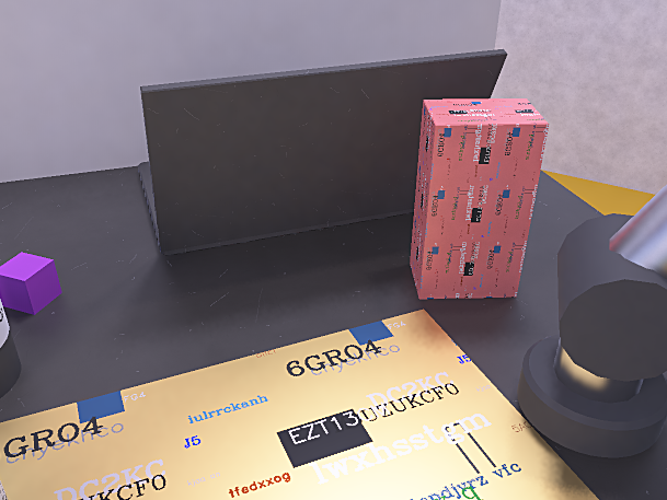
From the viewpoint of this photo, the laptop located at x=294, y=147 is 0.631 meters away.
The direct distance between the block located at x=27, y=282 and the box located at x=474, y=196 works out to 0.404 meters.
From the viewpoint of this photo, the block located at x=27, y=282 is 0.591 meters away.
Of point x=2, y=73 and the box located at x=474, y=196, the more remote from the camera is point x=2, y=73.
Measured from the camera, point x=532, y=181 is 0.571 meters away.
